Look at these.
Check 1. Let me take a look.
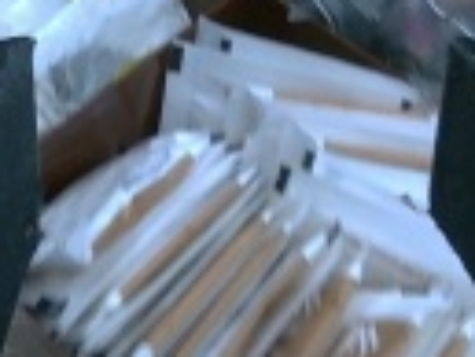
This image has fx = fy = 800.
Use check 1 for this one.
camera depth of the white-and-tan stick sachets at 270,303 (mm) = 189
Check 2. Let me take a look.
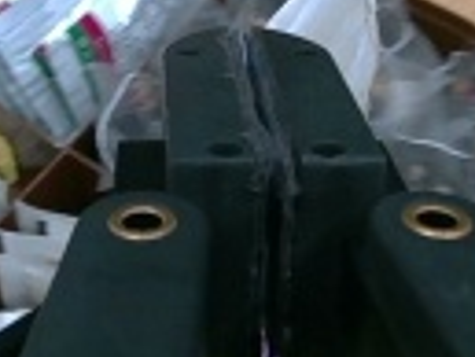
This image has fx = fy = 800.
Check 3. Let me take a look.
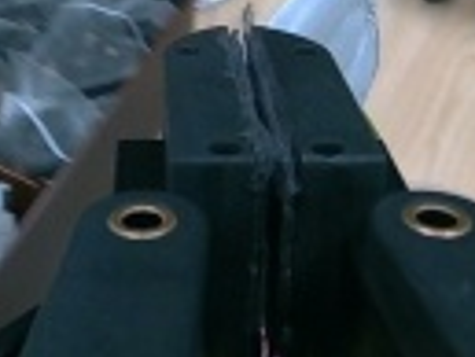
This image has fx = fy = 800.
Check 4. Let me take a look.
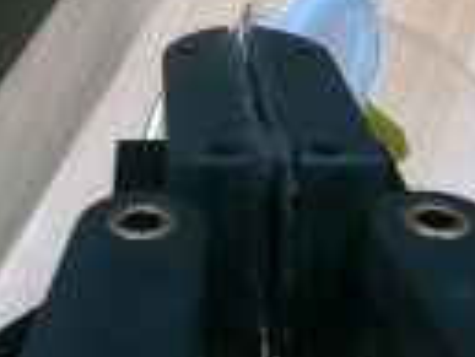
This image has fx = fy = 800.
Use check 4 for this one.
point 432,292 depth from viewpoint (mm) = 71
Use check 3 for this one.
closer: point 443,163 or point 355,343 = point 355,343
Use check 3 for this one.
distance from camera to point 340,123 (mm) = 94
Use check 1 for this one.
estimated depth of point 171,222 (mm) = 199
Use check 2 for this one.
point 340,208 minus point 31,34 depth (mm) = -193
